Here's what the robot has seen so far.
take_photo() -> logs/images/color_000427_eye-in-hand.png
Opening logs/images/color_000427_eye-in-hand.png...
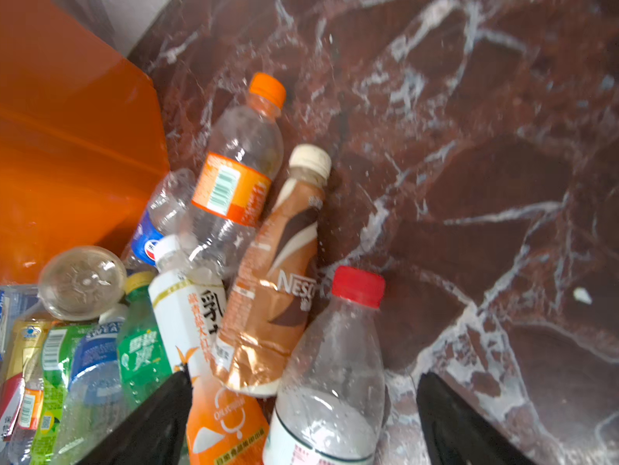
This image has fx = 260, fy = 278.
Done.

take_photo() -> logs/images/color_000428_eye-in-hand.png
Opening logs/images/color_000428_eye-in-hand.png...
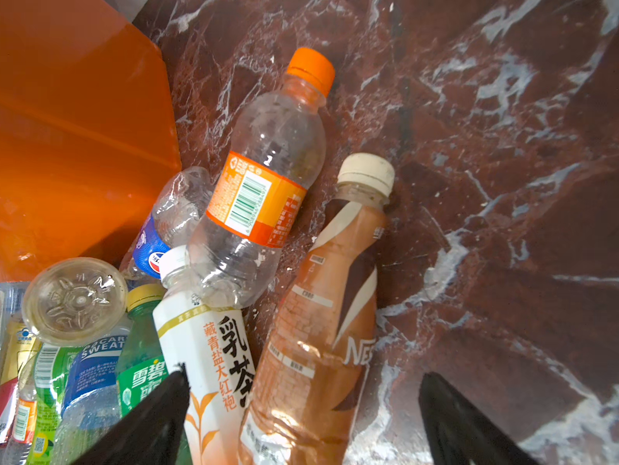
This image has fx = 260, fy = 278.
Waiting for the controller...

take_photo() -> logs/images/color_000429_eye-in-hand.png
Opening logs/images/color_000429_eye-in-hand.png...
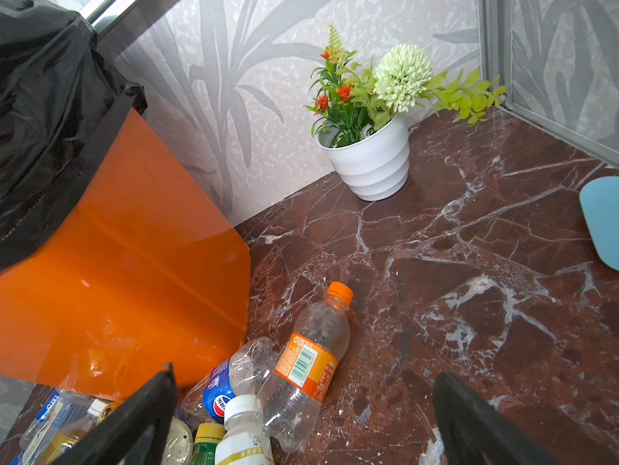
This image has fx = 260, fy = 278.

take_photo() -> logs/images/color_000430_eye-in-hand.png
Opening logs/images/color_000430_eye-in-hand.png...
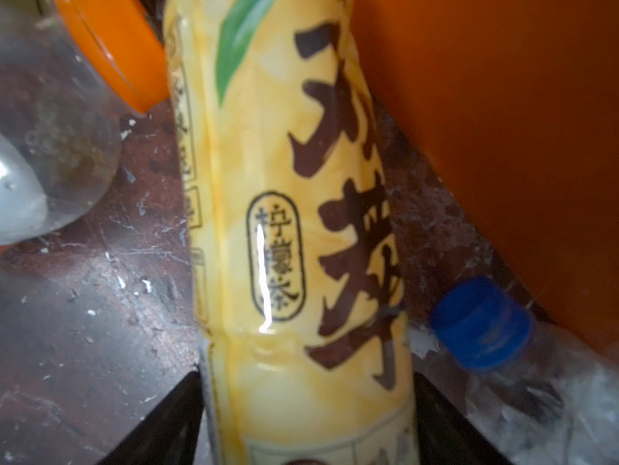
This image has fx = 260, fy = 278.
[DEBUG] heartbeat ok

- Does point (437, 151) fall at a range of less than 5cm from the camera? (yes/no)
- no
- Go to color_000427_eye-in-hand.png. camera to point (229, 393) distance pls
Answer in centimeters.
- 18.4cm
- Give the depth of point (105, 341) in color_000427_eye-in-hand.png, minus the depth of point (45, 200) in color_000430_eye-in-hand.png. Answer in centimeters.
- 18.0cm
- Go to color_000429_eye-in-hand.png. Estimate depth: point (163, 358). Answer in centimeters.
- 31.7cm
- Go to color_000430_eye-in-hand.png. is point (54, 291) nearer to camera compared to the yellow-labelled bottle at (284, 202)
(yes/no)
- no
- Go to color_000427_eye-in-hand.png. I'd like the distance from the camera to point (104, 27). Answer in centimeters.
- 41.2cm
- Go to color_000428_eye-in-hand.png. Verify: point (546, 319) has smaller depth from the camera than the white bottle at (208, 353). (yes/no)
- yes
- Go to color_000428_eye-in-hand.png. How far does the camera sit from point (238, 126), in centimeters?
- 16.2cm
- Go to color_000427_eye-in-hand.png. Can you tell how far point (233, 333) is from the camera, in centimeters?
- 16.4cm
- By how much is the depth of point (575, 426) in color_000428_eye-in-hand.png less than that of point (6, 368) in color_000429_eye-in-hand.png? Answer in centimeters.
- 16.4cm
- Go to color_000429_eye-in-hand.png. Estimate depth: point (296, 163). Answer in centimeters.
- 55.6cm
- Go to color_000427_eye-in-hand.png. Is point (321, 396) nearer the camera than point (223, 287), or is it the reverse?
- point (321, 396)
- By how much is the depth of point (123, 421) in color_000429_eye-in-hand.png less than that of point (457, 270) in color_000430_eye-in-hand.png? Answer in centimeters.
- 5.4cm
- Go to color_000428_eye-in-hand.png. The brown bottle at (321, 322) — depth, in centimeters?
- 12.6cm
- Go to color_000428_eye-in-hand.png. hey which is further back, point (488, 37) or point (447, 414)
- point (488, 37)
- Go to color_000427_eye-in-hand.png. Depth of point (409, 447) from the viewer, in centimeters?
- 16.5cm
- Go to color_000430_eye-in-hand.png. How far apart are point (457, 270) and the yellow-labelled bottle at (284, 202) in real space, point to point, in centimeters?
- 10.3cm
